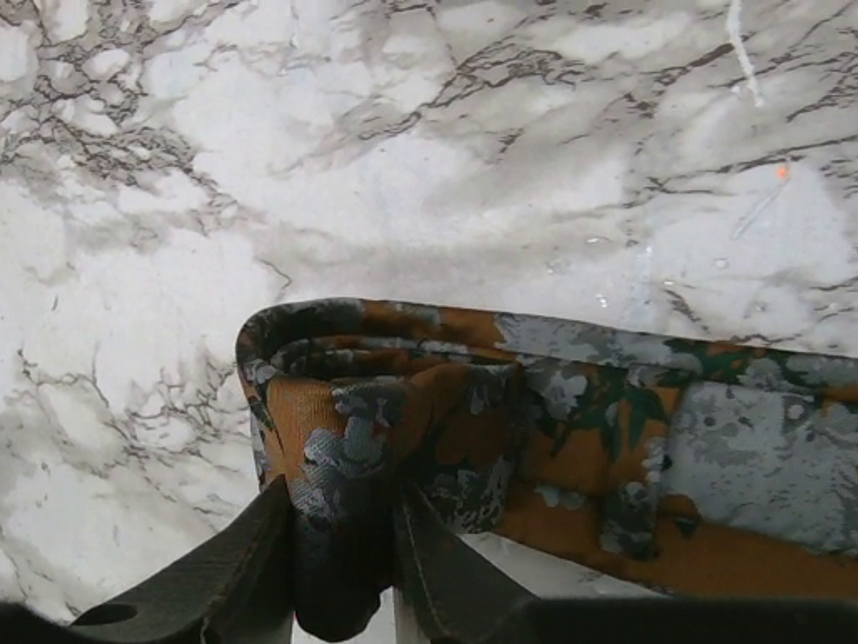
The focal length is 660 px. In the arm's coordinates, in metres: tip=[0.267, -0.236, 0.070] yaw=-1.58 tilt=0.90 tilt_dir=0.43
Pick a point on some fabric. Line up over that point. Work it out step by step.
Fabric: at (673, 466)
Going straight down, the gripper lands at: (443, 456)
Offset right in the picture ≈ 0.065 m
Offset up in the picture ≈ 0.005 m
Picture right, in the arm's axes = (cos(yaw), sin(yaw)) = (cos(-1.58), sin(-1.58)) = (-0.009, -1.000)
Picture up, in the arm's axes = (-sin(yaw), cos(yaw)) = (1.000, -0.009)
Move = offset right × picture right + offset up × picture up = 0.065 × (-0.009, -1.000) + 0.005 × (1.000, -0.009) = (0.004, -0.065) m
Target = tip + move = (0.267, -0.236) + (0.004, -0.065) = (0.271, -0.301) m
Distance to move = √(0.004² + (-0.065)²) = 0.065 m
Lined up already (within 0.02 m)? 0.065 ≥ 0.02, so no
